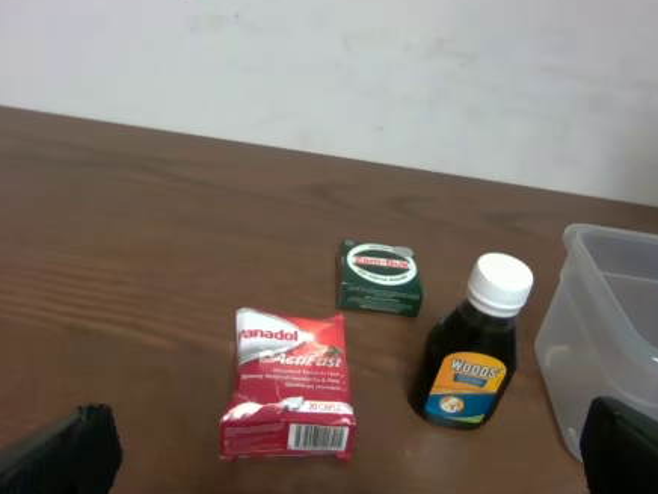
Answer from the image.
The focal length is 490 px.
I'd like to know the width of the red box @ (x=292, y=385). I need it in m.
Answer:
about 0.060 m
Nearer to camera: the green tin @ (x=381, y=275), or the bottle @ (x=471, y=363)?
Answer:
the bottle
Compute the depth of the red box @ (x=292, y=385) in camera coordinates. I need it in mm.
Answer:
about 259 mm
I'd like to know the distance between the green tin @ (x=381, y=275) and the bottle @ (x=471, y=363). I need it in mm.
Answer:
about 123 mm
